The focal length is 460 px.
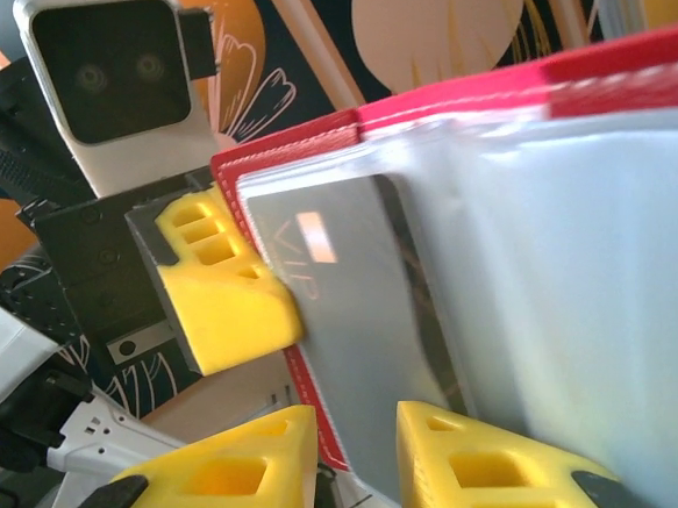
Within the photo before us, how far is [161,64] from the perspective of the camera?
15.2 centimetres

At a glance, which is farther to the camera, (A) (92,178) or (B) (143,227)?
(A) (92,178)

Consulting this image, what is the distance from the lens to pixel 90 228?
15.5cm

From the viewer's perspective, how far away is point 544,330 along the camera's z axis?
66 mm

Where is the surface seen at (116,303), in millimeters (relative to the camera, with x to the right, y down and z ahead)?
(-80, 18, 167)

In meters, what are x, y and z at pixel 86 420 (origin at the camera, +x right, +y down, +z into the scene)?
(-0.239, 0.157, 0.434)

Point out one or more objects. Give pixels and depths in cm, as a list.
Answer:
- grey credit card (352,323): 9.9 cm

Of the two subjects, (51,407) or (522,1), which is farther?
(522,1)

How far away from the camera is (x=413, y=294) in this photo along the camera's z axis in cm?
8.0

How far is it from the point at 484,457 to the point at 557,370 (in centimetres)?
1.7

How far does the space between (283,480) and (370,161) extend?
51mm

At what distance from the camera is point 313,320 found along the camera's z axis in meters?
0.112

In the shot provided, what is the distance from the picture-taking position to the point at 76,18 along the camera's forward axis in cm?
13.2

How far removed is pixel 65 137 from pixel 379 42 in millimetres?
569

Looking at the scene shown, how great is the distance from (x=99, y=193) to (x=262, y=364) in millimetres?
670

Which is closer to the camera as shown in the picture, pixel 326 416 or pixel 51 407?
pixel 326 416

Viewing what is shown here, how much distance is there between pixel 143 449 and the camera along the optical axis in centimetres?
45.1

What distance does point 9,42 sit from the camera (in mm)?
541
